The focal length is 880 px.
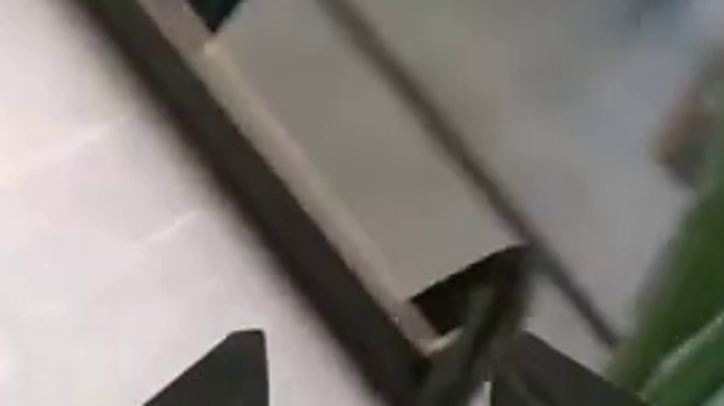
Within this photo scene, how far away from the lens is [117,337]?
277mm

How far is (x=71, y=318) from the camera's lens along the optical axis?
270mm

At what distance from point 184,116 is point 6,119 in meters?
0.07

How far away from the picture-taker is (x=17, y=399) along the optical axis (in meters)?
0.25

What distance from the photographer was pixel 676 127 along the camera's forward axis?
262.3 centimetres

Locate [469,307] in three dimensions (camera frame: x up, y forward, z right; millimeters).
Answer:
(-42, 352, 42)

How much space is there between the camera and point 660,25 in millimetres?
2787

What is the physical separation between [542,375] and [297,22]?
1.81 m

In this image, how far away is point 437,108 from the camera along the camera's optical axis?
197.1 cm

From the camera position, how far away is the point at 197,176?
0.33m

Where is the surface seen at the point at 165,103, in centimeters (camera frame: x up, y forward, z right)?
(3.9, 33.9, -7.8)

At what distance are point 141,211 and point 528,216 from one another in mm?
1716

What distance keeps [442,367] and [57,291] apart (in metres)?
0.15

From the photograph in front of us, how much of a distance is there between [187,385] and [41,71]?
0.841 ft

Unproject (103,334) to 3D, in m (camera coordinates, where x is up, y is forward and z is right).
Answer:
(-0.043, 0.275, -0.084)

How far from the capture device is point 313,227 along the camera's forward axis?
33.9 centimetres

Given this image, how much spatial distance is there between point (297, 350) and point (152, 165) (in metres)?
0.09

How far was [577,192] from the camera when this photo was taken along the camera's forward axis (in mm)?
2134
